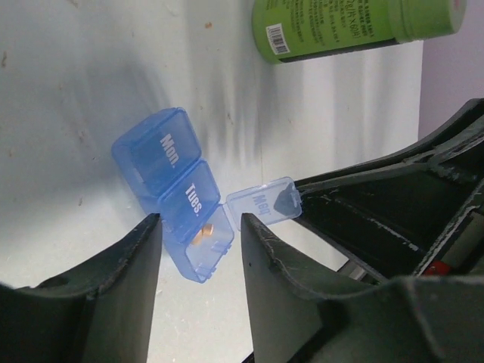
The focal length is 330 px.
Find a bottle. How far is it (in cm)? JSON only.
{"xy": [305, 29], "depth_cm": 19.1}
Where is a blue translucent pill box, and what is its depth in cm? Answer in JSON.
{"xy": [156, 151], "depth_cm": 14.2}
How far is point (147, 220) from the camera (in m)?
0.135
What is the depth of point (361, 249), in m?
0.173
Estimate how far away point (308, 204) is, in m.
0.184
